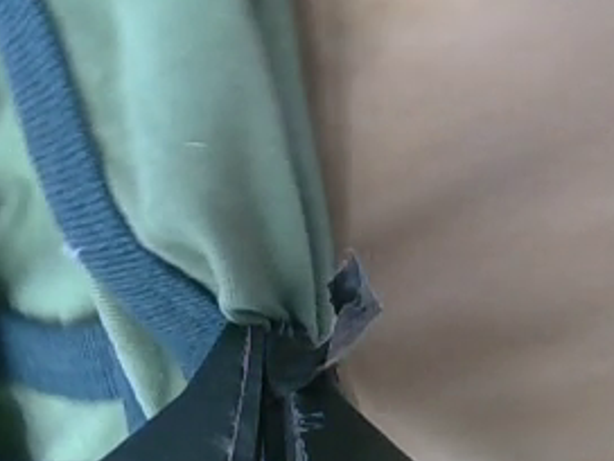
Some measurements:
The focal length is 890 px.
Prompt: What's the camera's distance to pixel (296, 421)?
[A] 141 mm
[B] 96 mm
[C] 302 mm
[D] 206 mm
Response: [B] 96 mm

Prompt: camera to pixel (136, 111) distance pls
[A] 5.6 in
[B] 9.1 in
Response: [A] 5.6 in

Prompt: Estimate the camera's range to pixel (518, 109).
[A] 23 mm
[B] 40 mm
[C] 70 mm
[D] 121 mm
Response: [D] 121 mm

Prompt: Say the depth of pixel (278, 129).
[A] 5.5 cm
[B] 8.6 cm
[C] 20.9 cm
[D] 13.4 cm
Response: [D] 13.4 cm

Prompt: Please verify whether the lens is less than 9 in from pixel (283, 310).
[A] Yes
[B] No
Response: [A] Yes

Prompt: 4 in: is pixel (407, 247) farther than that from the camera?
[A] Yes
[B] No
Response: [A] Yes

